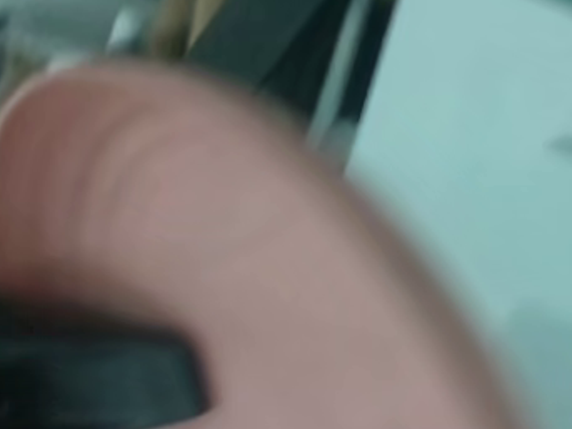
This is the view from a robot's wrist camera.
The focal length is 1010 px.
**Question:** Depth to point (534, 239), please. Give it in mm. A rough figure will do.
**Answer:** Estimated at 534 mm.

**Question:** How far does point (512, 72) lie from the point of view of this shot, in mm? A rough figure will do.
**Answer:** 590 mm, roughly.

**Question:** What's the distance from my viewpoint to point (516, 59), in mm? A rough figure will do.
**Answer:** 589 mm from the camera.

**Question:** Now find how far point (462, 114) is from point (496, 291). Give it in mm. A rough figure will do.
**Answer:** Around 134 mm.

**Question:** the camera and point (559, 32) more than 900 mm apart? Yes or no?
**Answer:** no

